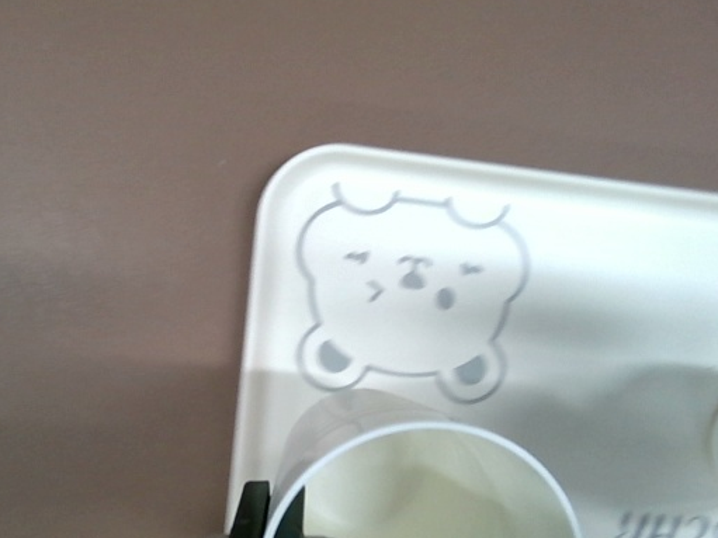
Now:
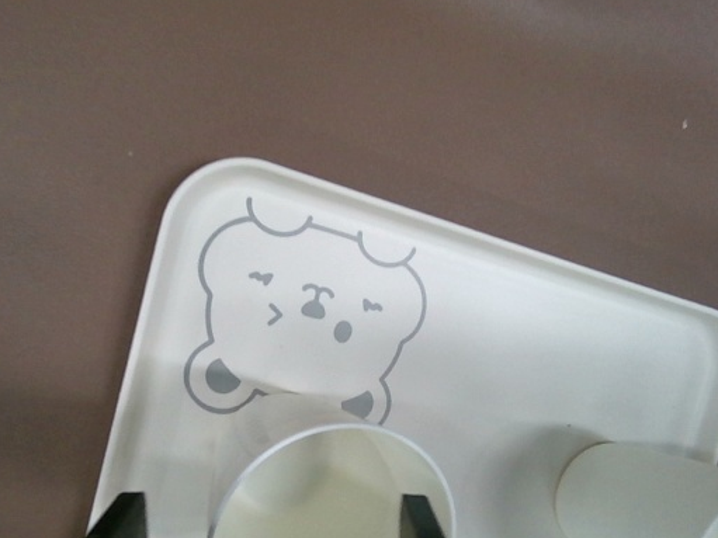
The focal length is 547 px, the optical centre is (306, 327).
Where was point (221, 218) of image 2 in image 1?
[312, 206]
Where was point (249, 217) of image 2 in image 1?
[338, 201]
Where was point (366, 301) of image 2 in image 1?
[463, 265]
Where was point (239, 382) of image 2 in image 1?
[350, 360]
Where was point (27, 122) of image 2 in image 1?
[131, 152]
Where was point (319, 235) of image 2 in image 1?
[408, 207]
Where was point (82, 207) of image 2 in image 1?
[186, 218]
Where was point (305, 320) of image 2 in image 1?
[406, 293]
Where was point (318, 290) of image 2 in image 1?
[414, 261]
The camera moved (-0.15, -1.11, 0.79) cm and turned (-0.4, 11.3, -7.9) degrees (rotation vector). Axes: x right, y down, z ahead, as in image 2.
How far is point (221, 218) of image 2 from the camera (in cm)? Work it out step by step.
In image 1: (312, 206)
Lens distortion: small
Corrected for the turn = (312, 206) rotated by (0.4, -11.3, 7.9) degrees = (221, 195)
Shift in y = 195 - 218 = -23 px
Pixels from centre = 195 - 327 = -132 px
Depth = (focal length · move down - pixels from centre · move ahead) / shift = (547 · (-1.11) - (-132) · 0.79) / (-23) = (-607.17 - (-104.28)) / (-23) = -502.89 / (-23) = 21.9 cm
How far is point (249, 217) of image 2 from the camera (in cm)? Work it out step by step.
In image 1: (338, 201)
Lens distortion: small
Corrected for the turn = (338, 201) rotated by (0.4, -11.3, 7.9) degrees = (247, 195)
Shift in y = 195 - 217 = -22 px
Pixels from centre = 195 - 327 = -132 px
Depth = (focal length · move down - pixels from centre · move ahead) / shift = (547 · (-1.11) - (-132) · 0.79) / (-22) = (-607.17 - (-104.28)) / (-22) = -502.89 / (-22) = 22.9 cm
